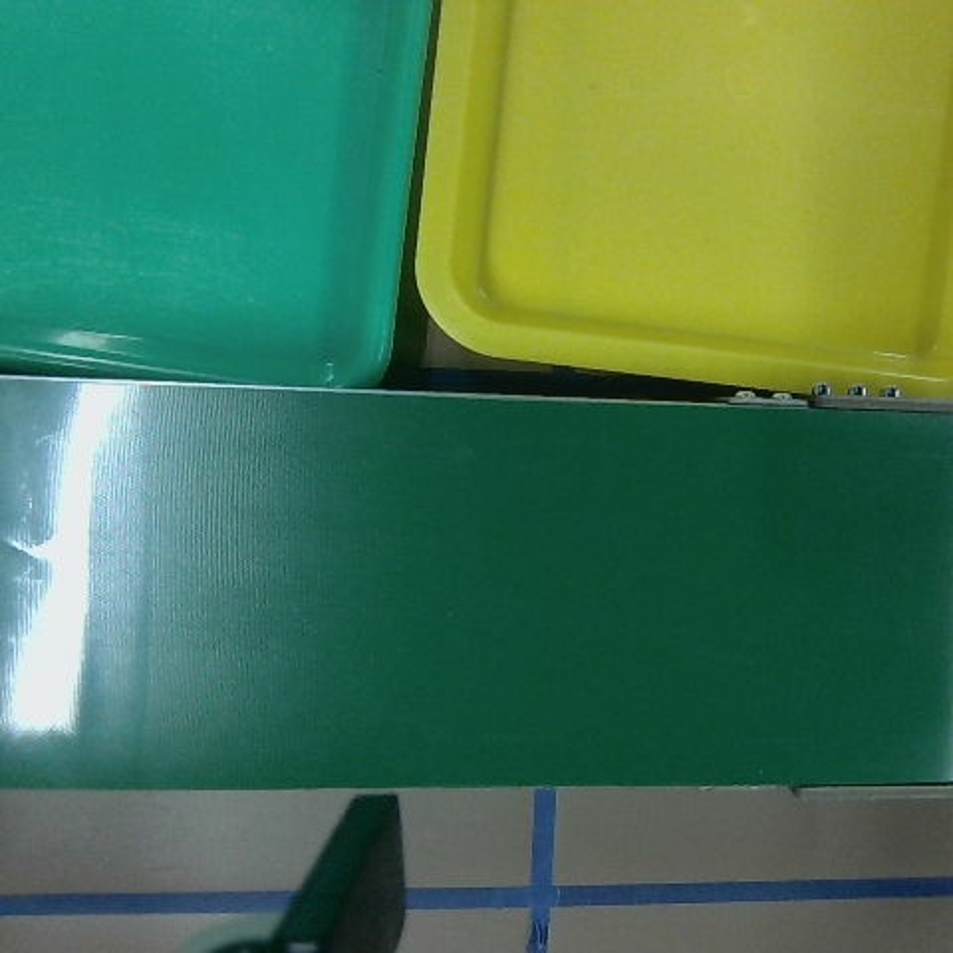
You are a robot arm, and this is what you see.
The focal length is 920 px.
Query: In the image from the wrist camera, what shift lines the gripper up on the shallow green plastic tray at pixel (191, 167)? Answer in a sentence.
Result: The sideways and vertical offset from the gripper's axis to the shallow green plastic tray at pixel (191, 167) is 7.4 inches to the left and 6.4 inches up.
Query: How much further along its pointing direction must the tool tip go to reach the level of the shallow green plastic tray at pixel (191, 167)? Answer in a sentence.
Result: The remaining forward travel before the fingers are even with the shallow green plastic tray at pixel (191, 167) is 9.7 inches.
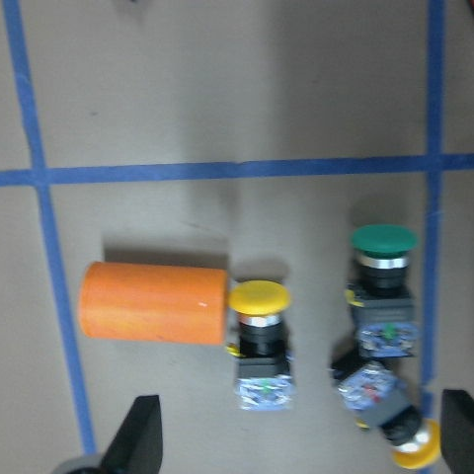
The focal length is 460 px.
Query: In the image from the wrist camera, what shift lines the gripper up on the yellow-capped push-button at pixel (257, 296)? Answer in a sentence.
Result: The sideways and vertical offset from the gripper's axis to the yellow-capped push-button at pixel (257, 296) is 0.6 inches to the left and 0.4 inches up.
Query: How much further along its pointing direction must the tool tip go to reach the level of the yellow-capped push-button at pixel (257, 296)? Answer in a sentence.
Result: The remaining forward travel before the fingers are even with the yellow-capped push-button at pixel (257, 296) is 4.6 inches.
